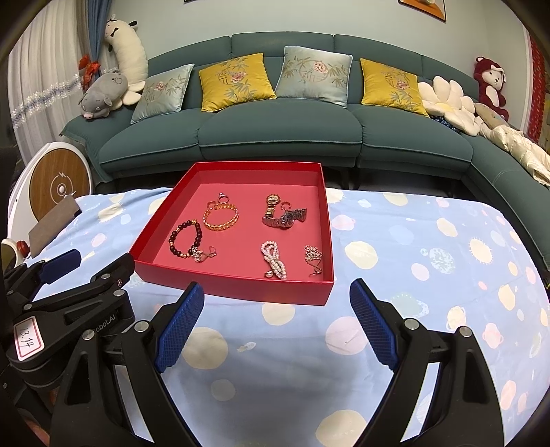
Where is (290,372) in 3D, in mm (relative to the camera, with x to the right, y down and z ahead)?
(14, 139, 161)

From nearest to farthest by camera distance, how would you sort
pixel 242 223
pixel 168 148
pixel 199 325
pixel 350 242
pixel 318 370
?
pixel 318 370
pixel 199 325
pixel 350 242
pixel 242 223
pixel 168 148

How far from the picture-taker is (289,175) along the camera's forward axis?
1.220 feet

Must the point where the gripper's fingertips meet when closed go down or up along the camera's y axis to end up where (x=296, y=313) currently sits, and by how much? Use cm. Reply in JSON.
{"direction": "down", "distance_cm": 5.9}

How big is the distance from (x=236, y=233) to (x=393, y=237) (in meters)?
0.232

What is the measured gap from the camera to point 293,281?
0.184 m

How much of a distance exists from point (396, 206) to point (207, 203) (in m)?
0.333

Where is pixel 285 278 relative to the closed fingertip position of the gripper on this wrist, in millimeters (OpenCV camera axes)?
(10, 23, 95)

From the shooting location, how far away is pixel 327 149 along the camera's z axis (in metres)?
0.802

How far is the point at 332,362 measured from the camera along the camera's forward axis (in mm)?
165

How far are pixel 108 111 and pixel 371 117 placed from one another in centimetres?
149.0

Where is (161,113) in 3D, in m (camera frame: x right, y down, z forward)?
(-0.689, -0.665, 1.025)

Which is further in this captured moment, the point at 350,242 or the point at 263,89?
the point at 263,89

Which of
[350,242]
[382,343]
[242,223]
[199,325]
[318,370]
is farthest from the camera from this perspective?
[242,223]

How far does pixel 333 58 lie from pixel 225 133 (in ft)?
2.599

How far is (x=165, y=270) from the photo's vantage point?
0.202 m

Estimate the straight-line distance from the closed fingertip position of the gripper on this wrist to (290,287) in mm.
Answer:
66

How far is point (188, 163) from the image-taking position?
910 millimetres

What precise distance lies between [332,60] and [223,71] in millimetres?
625

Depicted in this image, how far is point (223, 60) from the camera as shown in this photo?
1.095 m

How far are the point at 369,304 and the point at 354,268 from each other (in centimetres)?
17.6

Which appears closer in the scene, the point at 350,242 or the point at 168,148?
the point at 350,242

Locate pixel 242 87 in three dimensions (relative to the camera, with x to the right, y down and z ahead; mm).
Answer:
(-178, -736, 971)

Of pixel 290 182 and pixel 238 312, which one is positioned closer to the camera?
pixel 238 312

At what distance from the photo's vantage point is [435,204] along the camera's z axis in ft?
1.086

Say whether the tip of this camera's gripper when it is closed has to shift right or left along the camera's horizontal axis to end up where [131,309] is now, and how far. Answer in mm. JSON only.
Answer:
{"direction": "left", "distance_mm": 80}

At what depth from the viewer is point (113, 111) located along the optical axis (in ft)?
3.019
